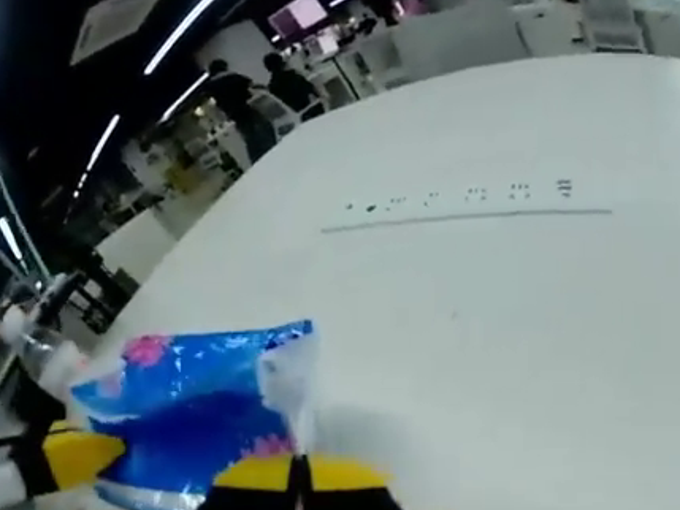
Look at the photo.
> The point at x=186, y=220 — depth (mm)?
4201 millimeters.
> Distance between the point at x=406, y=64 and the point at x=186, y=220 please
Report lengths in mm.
3925 millimeters.
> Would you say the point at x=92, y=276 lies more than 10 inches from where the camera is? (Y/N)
Y.
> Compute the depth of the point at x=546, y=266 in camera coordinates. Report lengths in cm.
19 centimeters.
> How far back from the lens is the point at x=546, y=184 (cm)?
25 centimeters.
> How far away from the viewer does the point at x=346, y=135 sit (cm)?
65 centimeters.
